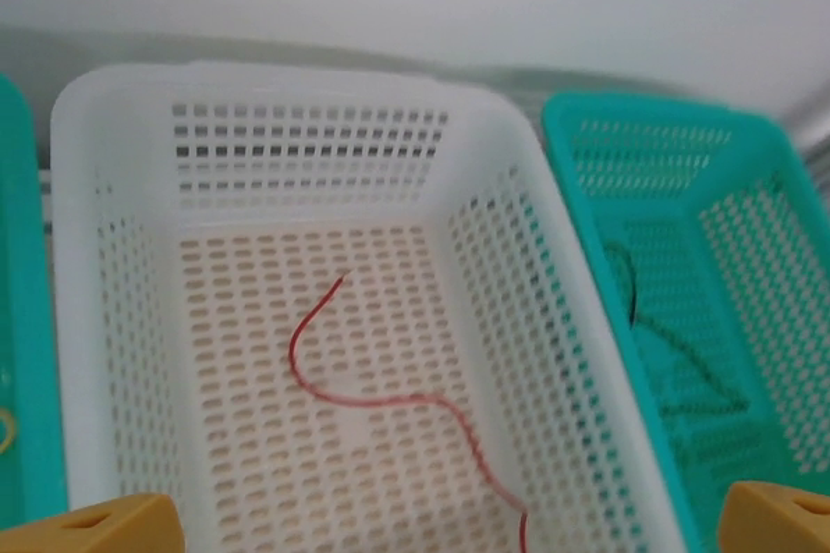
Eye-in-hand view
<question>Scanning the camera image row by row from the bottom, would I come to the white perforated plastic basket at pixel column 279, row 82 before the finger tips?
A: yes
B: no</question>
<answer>B</answer>
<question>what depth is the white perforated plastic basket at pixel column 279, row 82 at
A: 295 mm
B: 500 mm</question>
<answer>A</answer>
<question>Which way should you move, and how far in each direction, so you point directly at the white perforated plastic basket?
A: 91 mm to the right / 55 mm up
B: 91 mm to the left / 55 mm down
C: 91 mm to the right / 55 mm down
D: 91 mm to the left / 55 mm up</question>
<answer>D</answer>
